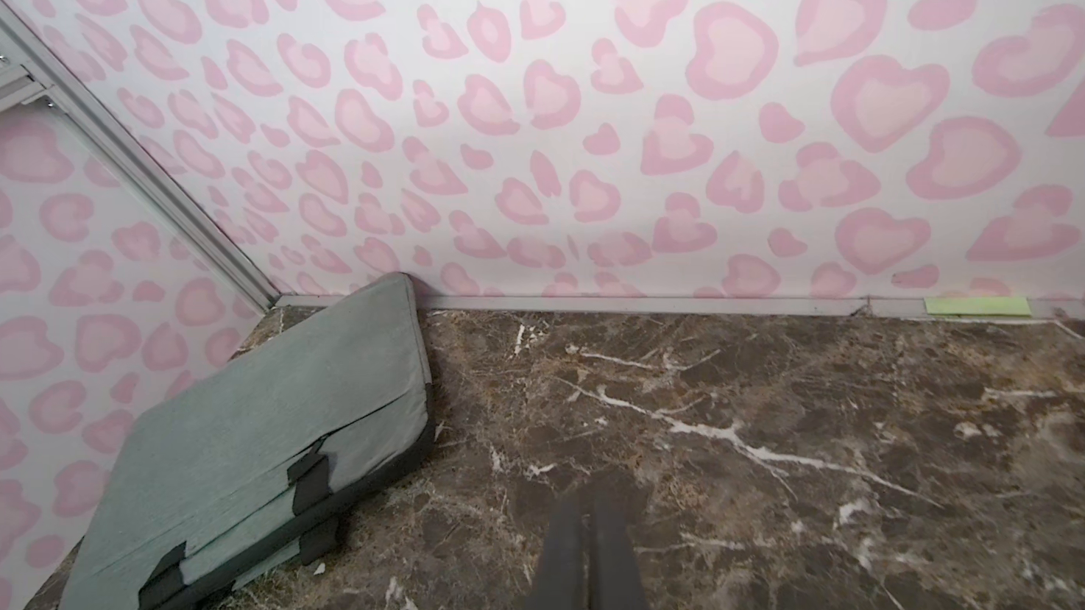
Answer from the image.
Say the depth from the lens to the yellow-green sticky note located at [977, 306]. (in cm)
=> 43.8cm
